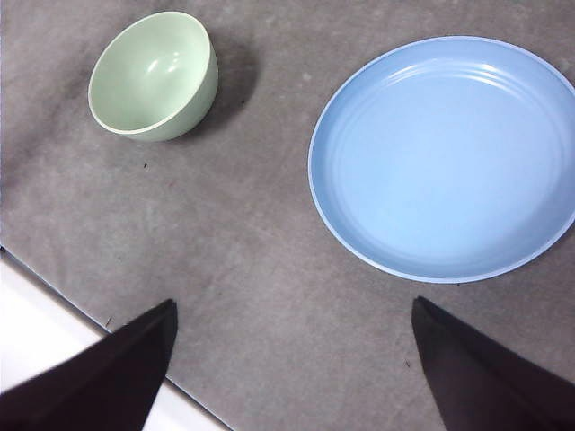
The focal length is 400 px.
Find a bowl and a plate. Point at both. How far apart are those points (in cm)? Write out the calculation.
Bowl: pixel (152, 76), depth ≈ 43.6 cm
Plate: pixel (445, 157), depth ≈ 32.5 cm
Gap across the image ≈ 29.1 cm
Depth gap = 43.6 - 32.5 = 11.1 cm
Distance = √(gap across the image² + depth gap²) = √(29.1² + 11.1²) = 31.1 cm
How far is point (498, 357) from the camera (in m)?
0.085
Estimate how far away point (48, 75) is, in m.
0.523
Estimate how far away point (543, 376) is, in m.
0.078
